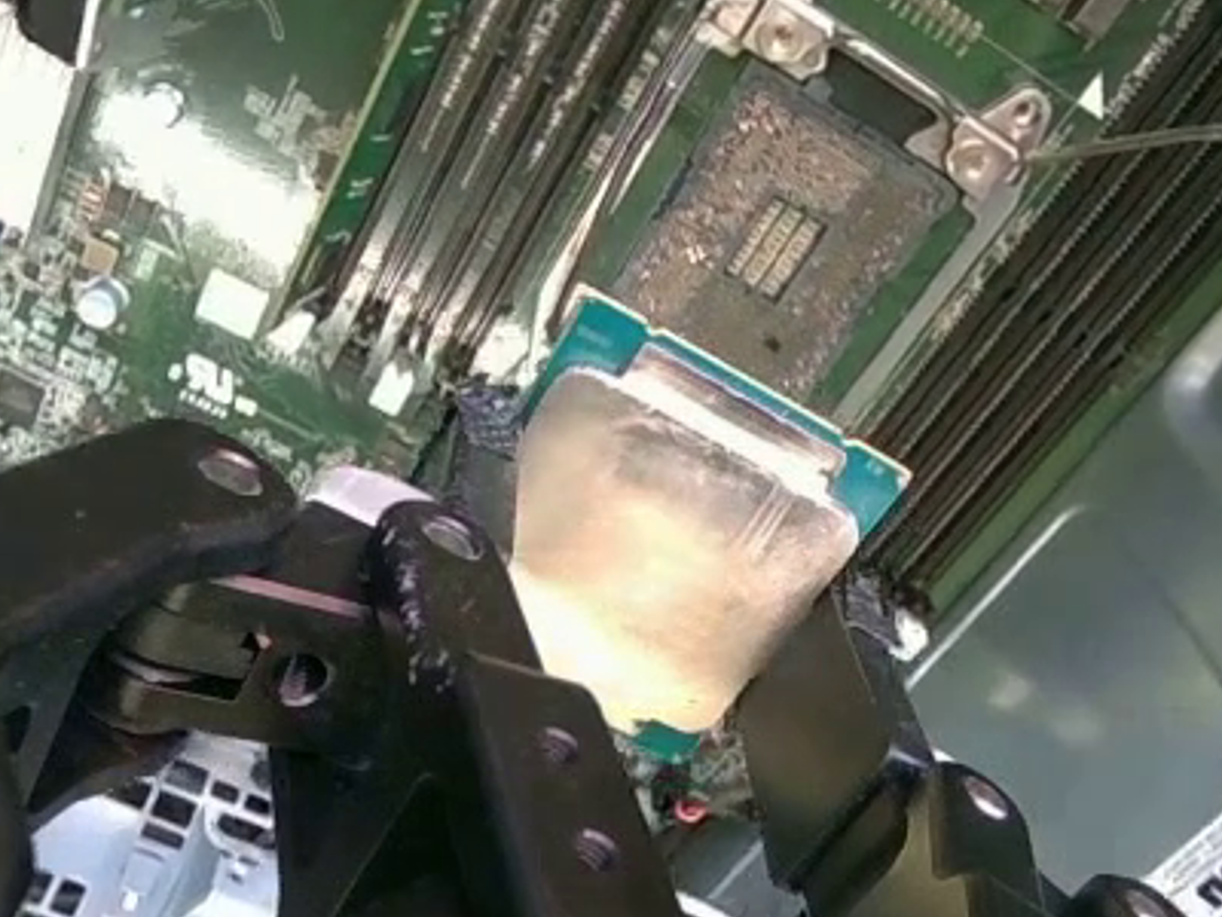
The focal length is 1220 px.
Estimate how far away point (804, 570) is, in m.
0.147
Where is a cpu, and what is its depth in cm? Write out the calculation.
Location: (676, 536)
Opposite edges: (514, 454), (792, 619)
Apparent span = √((792 − 514)² + (619 − 454)²) = 323 px
True span ≈ 4.0 cm
Depth = focal length × true span / apparent span = 1220 × 4.0 / 323 = 15.1 cm
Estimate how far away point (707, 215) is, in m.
0.247
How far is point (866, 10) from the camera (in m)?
0.226
